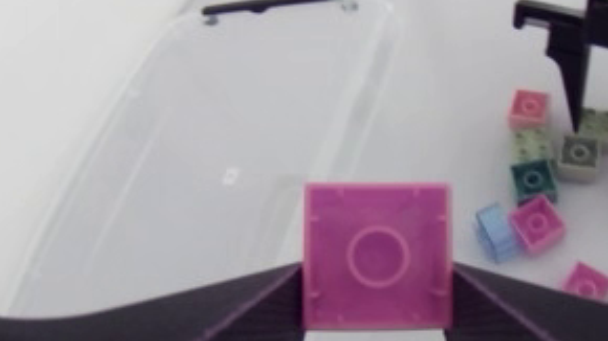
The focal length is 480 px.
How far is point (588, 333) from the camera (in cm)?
5.4
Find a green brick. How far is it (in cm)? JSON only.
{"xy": [531, 174], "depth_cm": 34.5}
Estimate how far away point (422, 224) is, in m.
0.097
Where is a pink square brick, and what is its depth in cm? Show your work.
Position in the image: (378, 224)
Edge pixels: (305, 257), (449, 257)
Size in the image = 449 - 305 = 144 px
Physical size: about 3.0 cm
Distance from the camera = focal length * physical size / size in the image = 480 * 3.0 / 144 = 10.0 cm
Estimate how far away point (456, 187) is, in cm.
38.1
